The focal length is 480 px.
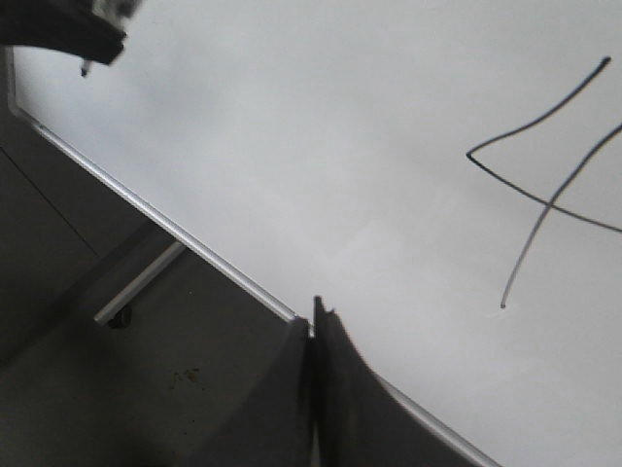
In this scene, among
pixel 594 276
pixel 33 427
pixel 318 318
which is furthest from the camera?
pixel 33 427

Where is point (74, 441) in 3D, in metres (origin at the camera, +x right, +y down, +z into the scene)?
(-0.551, 0.516, 1.140)

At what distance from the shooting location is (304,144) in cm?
42.2

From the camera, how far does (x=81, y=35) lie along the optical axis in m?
0.312

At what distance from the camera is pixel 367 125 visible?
379 mm

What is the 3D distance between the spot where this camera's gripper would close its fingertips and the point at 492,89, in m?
0.261

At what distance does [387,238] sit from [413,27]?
163 mm

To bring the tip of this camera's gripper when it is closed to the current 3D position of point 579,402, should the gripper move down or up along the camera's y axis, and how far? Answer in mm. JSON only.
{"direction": "down", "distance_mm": 96}

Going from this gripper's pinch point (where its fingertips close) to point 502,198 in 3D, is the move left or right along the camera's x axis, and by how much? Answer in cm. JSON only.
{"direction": "right", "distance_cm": 13.2}

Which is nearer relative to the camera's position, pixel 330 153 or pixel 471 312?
pixel 471 312

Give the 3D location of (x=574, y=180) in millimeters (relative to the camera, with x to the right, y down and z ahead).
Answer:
(168, -26, 304)

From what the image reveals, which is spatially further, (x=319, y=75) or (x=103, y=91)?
(x=103, y=91)

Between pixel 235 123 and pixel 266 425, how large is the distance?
0.418m

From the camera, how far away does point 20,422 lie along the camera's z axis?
1.174 meters

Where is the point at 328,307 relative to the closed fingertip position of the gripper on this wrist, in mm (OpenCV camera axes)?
(17, 52, 351)

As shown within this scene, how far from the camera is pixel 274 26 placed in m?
0.402

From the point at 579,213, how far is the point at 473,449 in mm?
227

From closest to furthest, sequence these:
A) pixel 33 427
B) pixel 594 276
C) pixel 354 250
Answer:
pixel 594 276
pixel 354 250
pixel 33 427

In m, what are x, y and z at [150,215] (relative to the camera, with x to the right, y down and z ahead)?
(-0.195, -0.008, 0.593)

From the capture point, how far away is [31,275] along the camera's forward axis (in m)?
1.130

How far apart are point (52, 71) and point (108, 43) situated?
36.9 centimetres

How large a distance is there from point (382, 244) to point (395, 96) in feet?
0.402

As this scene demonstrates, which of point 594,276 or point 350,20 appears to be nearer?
point 594,276

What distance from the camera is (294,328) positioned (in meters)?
0.105

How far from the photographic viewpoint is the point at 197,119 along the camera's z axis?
49.3 cm

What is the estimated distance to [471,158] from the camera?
1.111 ft

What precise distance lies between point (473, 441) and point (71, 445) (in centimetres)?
106.0
